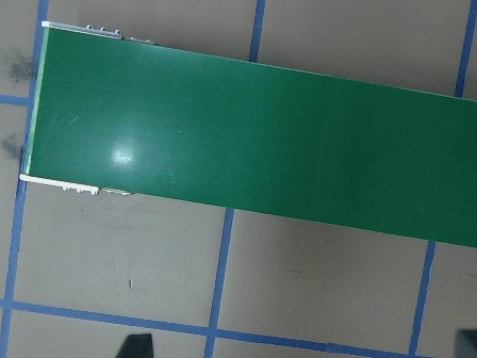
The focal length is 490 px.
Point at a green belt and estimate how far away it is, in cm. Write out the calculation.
Position in the image: (134, 116)
Edges: (310, 220), (334, 77)
Size in pixels = sqrt((334 - 310)^2 + (220 - 77)^2) = 145 px
Real size ≈ 14.8 cm
Depth = focal length * real size / size in pixels = 490 * 14.8 / 145 = 50.0 cm
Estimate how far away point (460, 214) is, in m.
0.513
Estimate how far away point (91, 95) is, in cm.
49.8
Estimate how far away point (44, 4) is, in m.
0.560
